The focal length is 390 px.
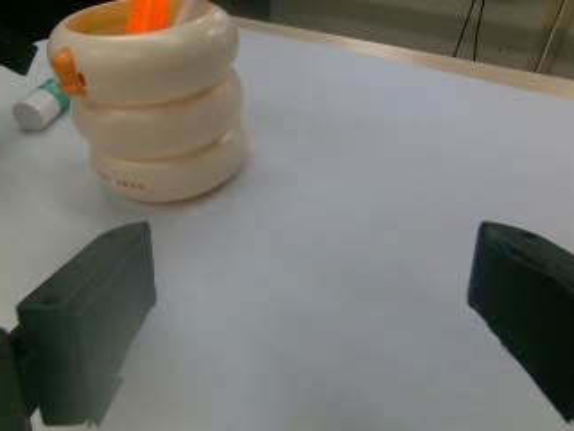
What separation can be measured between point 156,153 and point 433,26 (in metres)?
1.431

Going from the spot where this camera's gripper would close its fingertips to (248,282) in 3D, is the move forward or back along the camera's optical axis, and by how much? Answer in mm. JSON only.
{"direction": "forward", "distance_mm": 78}

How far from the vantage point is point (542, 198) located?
23.5 cm

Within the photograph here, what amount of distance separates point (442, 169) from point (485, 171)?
27mm

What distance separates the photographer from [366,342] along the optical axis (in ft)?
0.544

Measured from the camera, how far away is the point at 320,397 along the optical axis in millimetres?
148

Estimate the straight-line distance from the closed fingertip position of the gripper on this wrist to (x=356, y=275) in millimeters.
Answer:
88

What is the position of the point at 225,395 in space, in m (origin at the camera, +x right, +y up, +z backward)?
(-0.024, -0.070, -0.149)

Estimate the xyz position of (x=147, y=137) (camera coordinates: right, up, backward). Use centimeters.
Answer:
(-7.2, 4.1, -20.0)

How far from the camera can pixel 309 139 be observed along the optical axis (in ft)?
0.958

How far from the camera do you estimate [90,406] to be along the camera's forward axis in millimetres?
69

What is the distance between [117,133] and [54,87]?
179 mm

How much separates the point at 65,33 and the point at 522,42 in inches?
56.09

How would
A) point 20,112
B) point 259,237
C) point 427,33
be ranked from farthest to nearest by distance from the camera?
point 427,33, point 20,112, point 259,237

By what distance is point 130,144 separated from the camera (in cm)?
20.3

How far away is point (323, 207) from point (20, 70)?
220 mm

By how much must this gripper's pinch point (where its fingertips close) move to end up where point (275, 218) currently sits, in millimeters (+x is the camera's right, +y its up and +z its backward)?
(-12, 7, -113)

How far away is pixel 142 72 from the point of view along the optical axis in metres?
0.180

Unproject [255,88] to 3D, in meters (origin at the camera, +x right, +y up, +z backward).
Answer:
(-0.029, 0.118, -0.363)

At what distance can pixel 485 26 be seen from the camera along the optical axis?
126.9 cm

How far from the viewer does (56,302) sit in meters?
0.065

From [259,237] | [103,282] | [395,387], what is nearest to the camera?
[103,282]

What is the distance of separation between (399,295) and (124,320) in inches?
5.30

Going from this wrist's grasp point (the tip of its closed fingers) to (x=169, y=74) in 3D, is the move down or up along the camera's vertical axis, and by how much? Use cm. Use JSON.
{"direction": "up", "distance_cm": 7.6}

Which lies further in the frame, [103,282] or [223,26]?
[223,26]

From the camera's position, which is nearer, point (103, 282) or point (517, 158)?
point (103, 282)

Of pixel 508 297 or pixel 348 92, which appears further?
pixel 348 92
